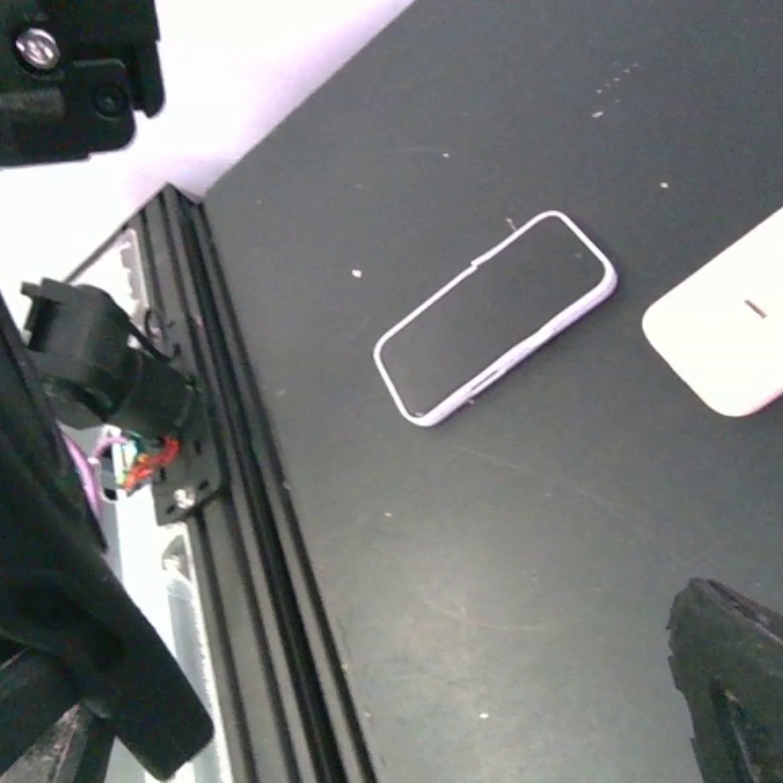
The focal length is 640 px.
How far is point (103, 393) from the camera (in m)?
0.440
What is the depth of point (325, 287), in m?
0.507
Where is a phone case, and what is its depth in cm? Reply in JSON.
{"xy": [575, 310], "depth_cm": 36.8}
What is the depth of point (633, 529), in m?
0.314
